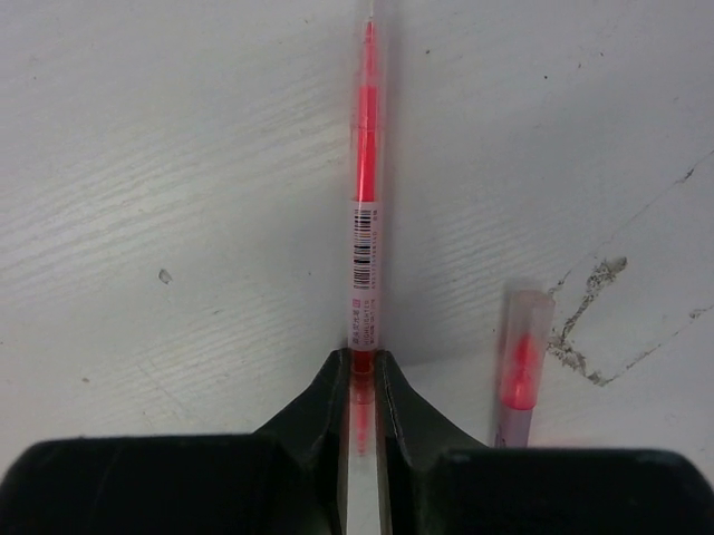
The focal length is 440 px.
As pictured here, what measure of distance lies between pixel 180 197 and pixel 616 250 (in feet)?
0.446

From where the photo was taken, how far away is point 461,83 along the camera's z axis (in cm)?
12.0

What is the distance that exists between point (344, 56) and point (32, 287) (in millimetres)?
126

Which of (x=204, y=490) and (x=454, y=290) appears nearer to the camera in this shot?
(x=204, y=490)

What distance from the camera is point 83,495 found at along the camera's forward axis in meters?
0.031

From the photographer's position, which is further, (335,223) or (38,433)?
(38,433)

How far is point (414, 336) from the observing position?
0.148m

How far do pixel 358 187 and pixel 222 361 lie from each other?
0.256ft

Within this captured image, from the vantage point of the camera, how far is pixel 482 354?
0.493 ft

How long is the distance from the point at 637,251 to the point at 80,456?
151 mm

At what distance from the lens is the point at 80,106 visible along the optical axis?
0.408 feet

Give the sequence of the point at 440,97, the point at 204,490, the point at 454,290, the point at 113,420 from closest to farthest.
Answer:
the point at 204,490 → the point at 440,97 → the point at 454,290 → the point at 113,420

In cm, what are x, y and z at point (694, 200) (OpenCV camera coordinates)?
(9.9, -2.2, 13.1)

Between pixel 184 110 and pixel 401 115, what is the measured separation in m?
0.062

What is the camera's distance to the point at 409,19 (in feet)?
0.378

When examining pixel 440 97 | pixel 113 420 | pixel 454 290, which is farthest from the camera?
pixel 113 420

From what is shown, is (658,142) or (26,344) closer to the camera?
(658,142)

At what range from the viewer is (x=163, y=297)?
0.476 feet

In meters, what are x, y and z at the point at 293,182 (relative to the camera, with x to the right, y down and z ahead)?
(-0.021, -0.028, 0.131)

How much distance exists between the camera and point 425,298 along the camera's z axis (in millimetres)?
143

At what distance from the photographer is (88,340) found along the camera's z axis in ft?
0.496

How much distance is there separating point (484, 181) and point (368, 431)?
9.3 cm

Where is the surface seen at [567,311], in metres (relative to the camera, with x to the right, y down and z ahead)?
(0.067, 0.012, 0.144)
